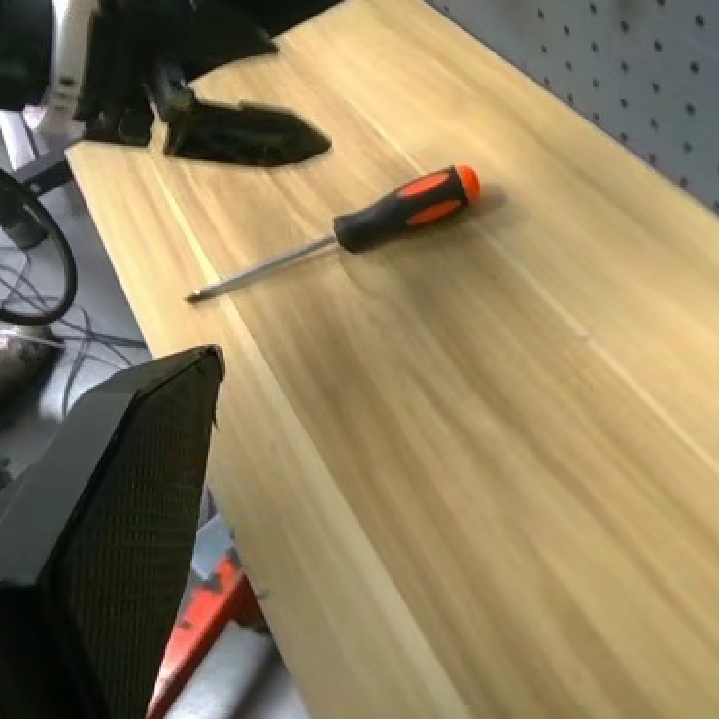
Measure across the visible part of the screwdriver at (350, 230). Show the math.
Real span ≈ 17.3 cm
Edges: (191, 293), (476, 181)
Span in the image = √((476 - 191)² + (293 - 181)²) = 306 px
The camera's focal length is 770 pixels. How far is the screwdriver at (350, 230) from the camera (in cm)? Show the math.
Distance = focal length × real span / span in the image = 770 × 17.3 / 306 = 43.5 cm
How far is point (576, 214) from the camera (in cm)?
40.9
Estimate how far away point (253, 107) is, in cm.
31.6
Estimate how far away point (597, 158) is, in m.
0.430
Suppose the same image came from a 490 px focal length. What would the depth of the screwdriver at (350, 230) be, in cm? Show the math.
Distance = focal length × real span / span in the image = 490 × 17.3 / 306 = 27.7 cm
